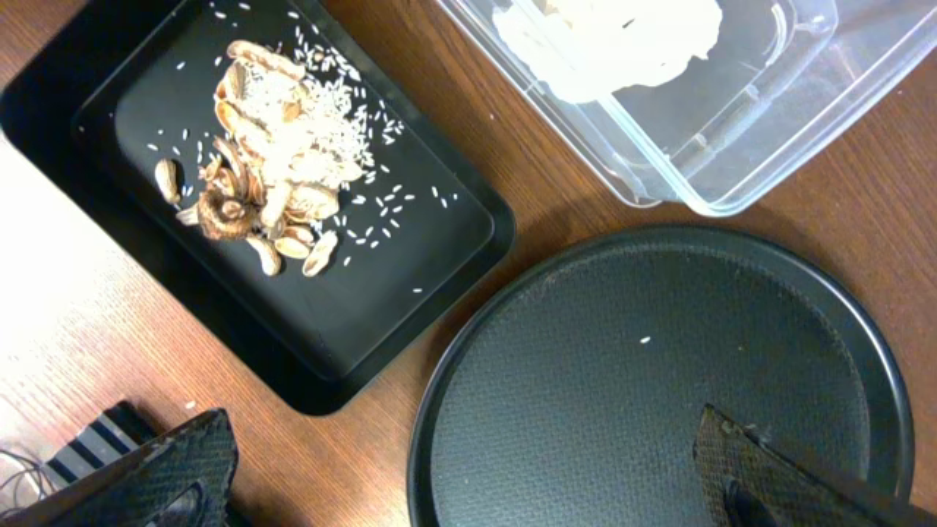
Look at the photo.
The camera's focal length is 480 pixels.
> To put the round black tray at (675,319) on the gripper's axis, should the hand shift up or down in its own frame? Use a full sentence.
For pointing at the round black tray at (675,319), the required vertical shift in the gripper frame is down.
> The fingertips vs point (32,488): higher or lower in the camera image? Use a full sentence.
In the camera image, the fingertips appear higher than point (32,488).
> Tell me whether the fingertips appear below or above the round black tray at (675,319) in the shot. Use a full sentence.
The fingertips appear below the round black tray at (675,319) in the shot.
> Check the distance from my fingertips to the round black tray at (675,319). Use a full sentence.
The straight-line distance between the gripper tips and the round black tray is 28.9 cm.
